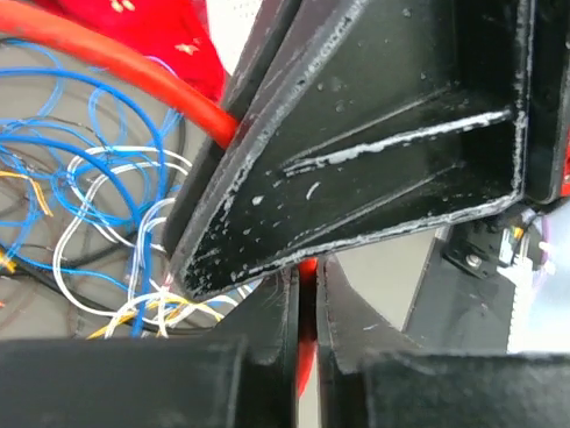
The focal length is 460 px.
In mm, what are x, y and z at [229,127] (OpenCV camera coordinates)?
(-11, -18, 92)

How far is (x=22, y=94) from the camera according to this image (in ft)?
1.391

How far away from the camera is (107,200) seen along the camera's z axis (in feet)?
1.311

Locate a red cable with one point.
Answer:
[79,38]

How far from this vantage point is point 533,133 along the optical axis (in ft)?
0.299

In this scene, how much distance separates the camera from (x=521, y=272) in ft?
1.737

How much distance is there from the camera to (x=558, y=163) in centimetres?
9.0

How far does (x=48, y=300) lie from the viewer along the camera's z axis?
346 mm

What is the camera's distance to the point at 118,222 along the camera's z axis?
0.390 m

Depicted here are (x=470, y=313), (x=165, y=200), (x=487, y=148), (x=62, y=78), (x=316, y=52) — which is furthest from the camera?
(x=470, y=313)

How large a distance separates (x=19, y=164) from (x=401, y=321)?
1.224ft

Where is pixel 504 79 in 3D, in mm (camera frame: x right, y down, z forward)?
(43, -26, 86)

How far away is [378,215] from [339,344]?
0.132 feet

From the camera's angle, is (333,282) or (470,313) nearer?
(333,282)

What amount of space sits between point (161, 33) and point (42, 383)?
1.657 feet

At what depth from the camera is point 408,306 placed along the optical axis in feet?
1.500

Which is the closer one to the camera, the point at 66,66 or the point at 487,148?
the point at 487,148

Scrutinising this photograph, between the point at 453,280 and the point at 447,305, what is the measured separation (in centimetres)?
3.2
